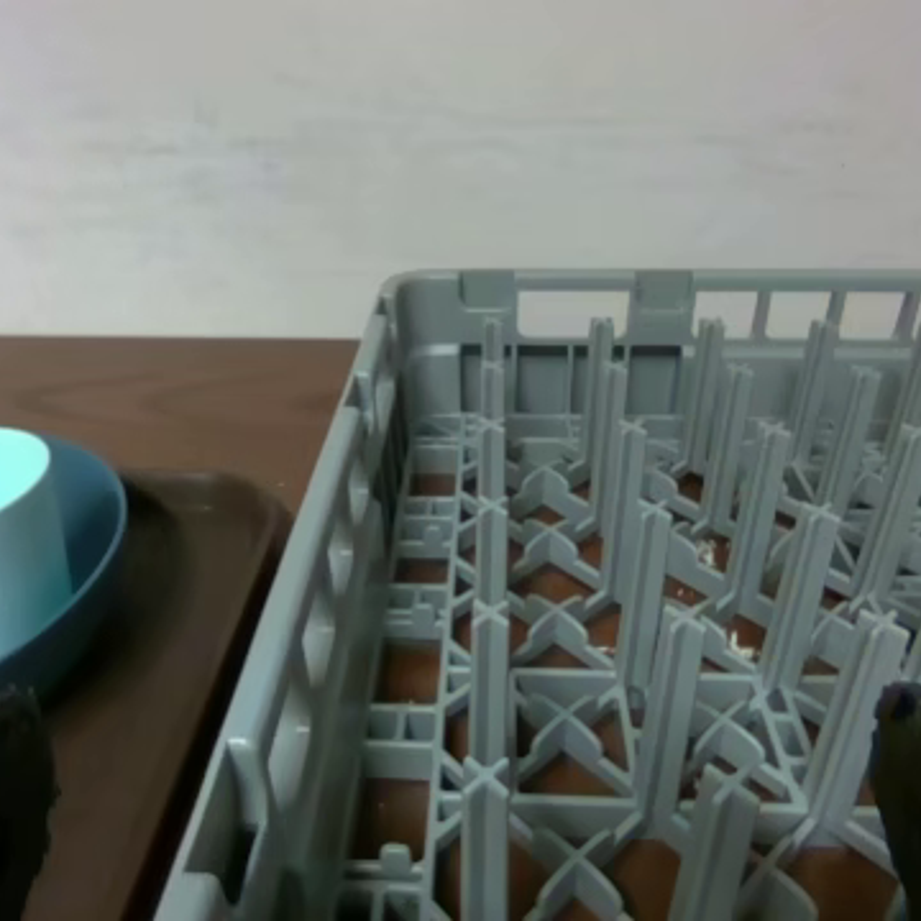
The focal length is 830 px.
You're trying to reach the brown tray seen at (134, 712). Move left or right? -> Left.
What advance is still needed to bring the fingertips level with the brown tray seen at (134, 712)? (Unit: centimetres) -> 17.7 cm ahead.
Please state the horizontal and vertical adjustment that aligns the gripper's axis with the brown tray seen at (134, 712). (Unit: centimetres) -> Go 12.0 cm left and 15.1 cm down.
